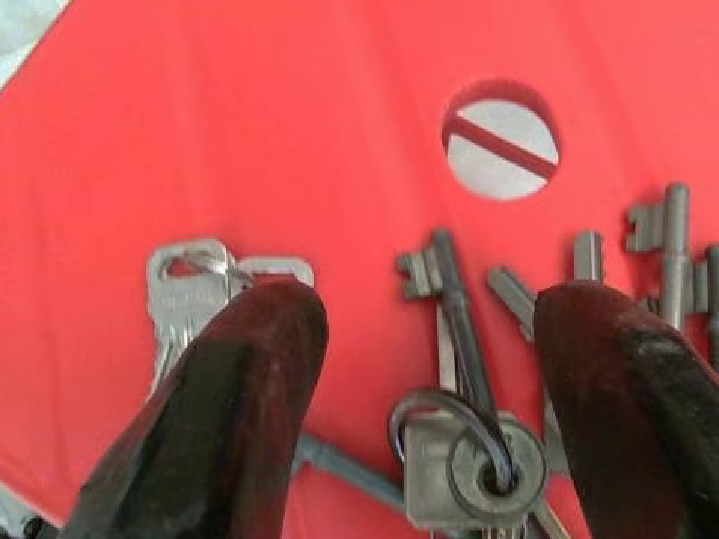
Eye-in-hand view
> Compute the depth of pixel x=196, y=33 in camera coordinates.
It's about 0.18 metres away.
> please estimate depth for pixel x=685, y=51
The camera is 0.15 metres from pixel x=685, y=51.
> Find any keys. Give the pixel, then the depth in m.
x=475, y=423, 0.12 metres
